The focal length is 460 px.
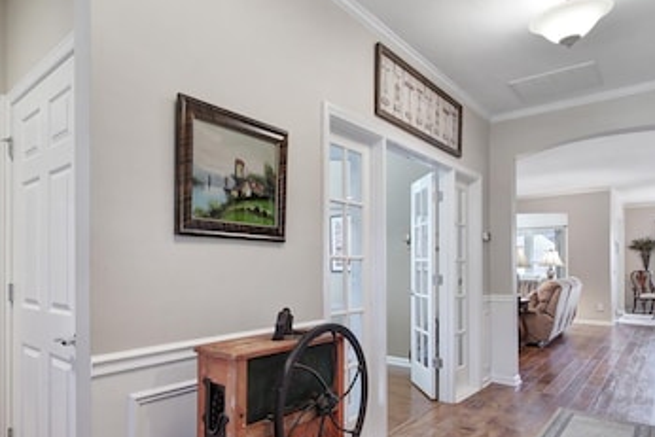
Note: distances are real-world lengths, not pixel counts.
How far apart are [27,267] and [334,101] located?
1.77 metres

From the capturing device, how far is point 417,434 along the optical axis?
317cm

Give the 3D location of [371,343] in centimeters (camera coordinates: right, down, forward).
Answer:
(25, 78, 285)

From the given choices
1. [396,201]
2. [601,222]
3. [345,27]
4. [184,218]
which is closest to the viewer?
[184,218]

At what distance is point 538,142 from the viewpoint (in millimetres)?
4743

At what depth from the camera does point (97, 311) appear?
1.37 m

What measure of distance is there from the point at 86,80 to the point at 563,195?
33.3 ft

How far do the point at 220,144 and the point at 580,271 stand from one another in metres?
9.47

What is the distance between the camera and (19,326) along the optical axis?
197 cm

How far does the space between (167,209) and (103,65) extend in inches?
20.2

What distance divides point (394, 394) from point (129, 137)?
3.43m

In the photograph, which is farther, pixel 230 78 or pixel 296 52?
pixel 296 52

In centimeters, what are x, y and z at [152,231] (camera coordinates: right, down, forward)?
(-63, 5, 156)

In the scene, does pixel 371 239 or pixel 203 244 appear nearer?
pixel 203 244

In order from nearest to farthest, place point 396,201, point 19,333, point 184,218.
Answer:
point 184,218, point 19,333, point 396,201

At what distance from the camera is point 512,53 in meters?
3.65

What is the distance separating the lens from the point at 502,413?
371 centimetres

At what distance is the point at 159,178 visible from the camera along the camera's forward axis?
1.61 m

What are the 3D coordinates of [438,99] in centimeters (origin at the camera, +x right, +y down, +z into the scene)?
(79, -89, 385)

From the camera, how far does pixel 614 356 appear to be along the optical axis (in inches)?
242

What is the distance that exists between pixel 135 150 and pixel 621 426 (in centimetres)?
376

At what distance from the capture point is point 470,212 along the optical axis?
4.59 metres
